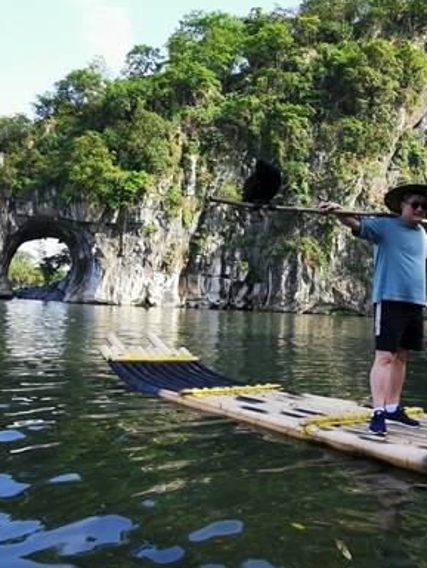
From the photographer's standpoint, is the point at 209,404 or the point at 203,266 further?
the point at 203,266

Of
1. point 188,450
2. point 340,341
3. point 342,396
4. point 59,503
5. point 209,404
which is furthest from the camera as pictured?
point 340,341

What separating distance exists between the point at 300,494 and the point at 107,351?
6.81 meters

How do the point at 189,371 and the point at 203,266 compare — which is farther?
the point at 203,266

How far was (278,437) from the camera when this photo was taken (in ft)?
20.0

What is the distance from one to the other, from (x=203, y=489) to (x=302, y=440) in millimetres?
1655

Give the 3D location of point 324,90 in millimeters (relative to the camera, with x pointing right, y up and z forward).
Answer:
(9781, 17130, 50391)

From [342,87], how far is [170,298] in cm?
2374

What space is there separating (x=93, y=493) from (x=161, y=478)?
57cm

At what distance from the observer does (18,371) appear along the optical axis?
34.2ft

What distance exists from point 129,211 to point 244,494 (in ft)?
148

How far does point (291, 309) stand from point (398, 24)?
30.0 m

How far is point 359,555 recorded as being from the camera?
3383 millimetres

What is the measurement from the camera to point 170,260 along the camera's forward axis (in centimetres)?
5045

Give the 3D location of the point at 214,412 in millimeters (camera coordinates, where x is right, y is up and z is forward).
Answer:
(28, -1540, 7194)

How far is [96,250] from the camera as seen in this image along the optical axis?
1929 inches

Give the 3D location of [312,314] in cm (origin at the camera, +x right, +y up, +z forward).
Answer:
(754, -233, 4429)

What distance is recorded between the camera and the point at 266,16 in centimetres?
6089

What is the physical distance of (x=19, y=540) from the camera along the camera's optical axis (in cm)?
364

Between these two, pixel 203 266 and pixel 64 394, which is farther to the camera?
pixel 203 266

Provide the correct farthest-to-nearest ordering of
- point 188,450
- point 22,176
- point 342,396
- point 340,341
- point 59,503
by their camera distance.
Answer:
point 22,176
point 340,341
point 342,396
point 188,450
point 59,503

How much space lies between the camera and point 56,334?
18.2 m

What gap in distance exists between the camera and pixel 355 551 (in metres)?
3.44
